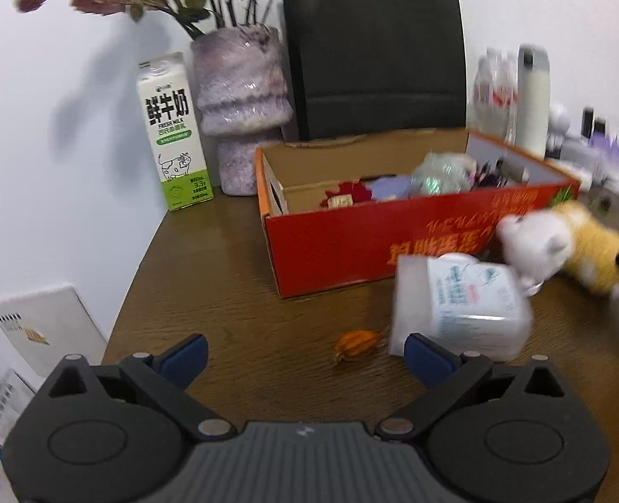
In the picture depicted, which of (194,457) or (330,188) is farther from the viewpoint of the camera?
(330,188)

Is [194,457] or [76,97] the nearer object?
[194,457]

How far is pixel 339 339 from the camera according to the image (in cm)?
18.4

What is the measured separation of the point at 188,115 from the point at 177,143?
4.4cm

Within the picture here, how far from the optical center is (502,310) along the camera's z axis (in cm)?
14.7

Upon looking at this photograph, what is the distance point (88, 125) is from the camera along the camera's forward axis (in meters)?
0.432

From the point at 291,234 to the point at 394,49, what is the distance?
34.7 cm

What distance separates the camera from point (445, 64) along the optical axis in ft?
1.230

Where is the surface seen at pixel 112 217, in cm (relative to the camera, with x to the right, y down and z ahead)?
(-39.0, -7.0, 53.0)

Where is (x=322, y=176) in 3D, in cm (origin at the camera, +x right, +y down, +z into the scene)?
(1.9, -10.6, 43.0)

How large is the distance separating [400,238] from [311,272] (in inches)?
2.82

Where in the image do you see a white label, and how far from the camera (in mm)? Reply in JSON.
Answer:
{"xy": [456, 306], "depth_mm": 154}

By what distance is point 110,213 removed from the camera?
0.524 metres

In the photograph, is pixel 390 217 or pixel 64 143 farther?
pixel 64 143

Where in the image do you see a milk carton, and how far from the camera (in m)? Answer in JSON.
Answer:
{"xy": [174, 132], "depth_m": 0.388}

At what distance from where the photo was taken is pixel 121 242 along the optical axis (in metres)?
0.560

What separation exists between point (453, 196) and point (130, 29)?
1.821 feet

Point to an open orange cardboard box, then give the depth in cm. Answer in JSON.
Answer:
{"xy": [343, 246], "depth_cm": 22.2}

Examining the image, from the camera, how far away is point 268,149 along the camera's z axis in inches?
15.60

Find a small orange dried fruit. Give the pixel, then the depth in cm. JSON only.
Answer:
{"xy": [355, 345], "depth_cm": 18.0}

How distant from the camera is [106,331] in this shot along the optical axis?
2.183 ft
